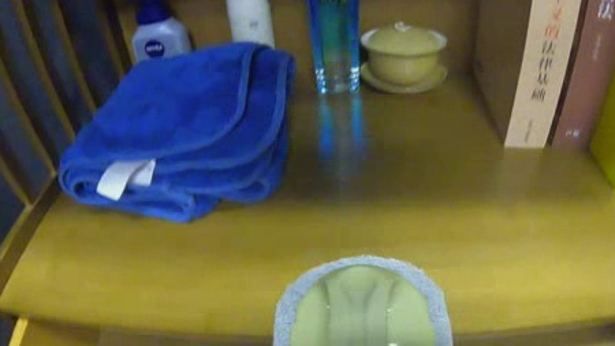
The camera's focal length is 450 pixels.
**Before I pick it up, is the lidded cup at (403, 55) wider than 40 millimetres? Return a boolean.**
true

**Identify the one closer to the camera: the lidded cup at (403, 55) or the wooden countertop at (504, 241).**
the wooden countertop

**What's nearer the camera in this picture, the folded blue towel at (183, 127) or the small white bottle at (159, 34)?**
the folded blue towel

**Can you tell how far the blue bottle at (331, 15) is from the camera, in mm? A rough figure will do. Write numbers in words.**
three hundred eighty-eight millimetres

